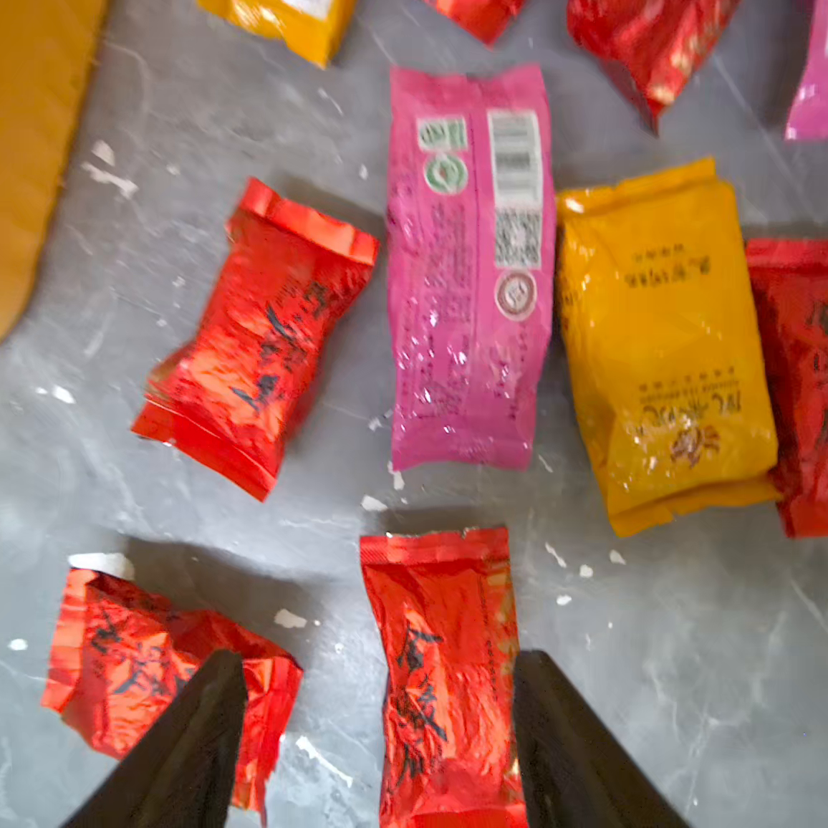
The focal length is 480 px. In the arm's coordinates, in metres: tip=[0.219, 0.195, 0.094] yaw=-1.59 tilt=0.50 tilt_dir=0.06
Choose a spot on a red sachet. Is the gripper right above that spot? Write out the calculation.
Red sachet: pixel (440, 623)
Going straight down, the gripper lands at: (382, 560)
Offset right in the picture ≈ 0.020 m
Offset up in the picture ≈ -0.018 m
Picture right, in the arm's axes = (cos(yaw), sin(yaw)) = (cos(-1.59), sin(-1.59)) = (-0.019, -1.000)
Picture up, in the arm's axes = (-sin(yaw), cos(yaw)) = (1.000, -0.019)
Move = offset right * picture right + offset up * picture up = 0.020 * (-0.019, -1.000) + (-0.018) * (1.000, -0.019) = (-0.018, -0.020) m
New position = tip + move = (0.219, 0.195) + (-0.018, -0.020) = (0.201, 0.175) m
Distance to move = sqrt((-0.018)^2 + (-0.020)^2) = 0.027 m
Lined up (within 0.02 m)? 0.027 >= 0.02, so no
